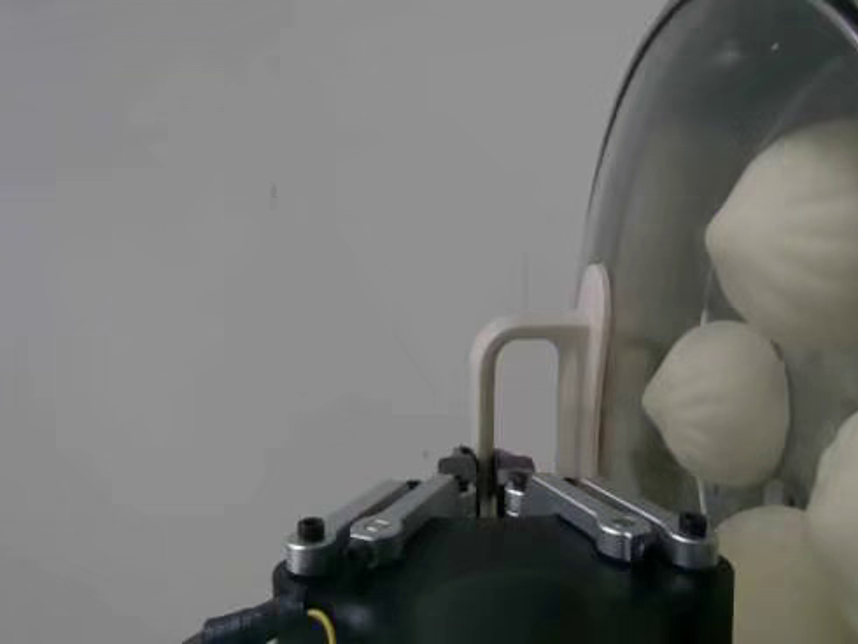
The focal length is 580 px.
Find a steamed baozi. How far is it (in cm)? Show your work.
Position in the image: (715, 396)
Endpoints: (671, 349), (780, 458)
Span in pixels = √((780 − 671)² + (458 − 349)²) = 154 px
Real span ≈ 6.6 cm
Distance from the camera = focal length × real span ÷ span in pixels = 580 × 6.6 ÷ 154 = 24.9 cm
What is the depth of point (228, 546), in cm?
51.8
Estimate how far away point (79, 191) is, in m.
0.490
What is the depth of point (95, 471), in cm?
51.0
